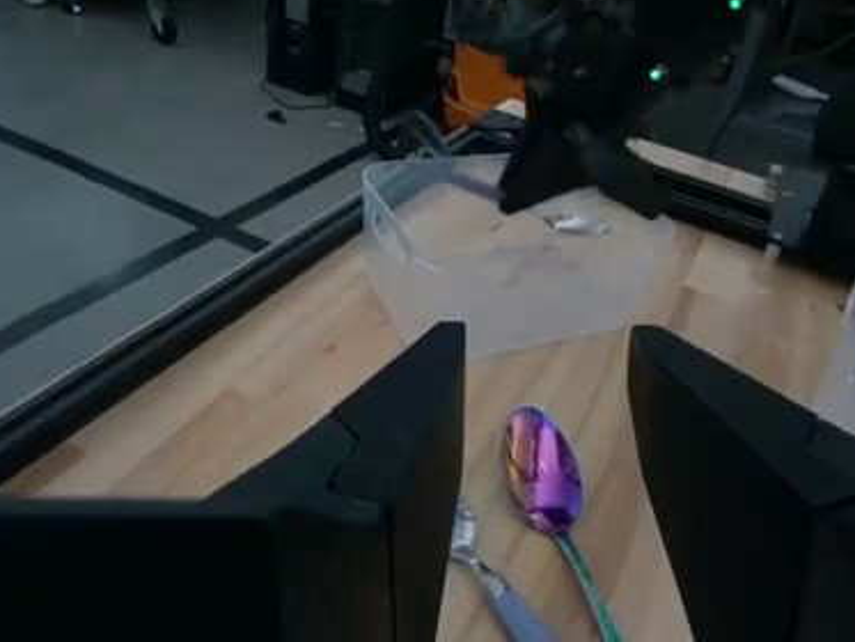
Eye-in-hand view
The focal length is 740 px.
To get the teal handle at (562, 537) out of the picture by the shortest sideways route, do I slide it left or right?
right
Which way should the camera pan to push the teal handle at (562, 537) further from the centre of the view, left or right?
left
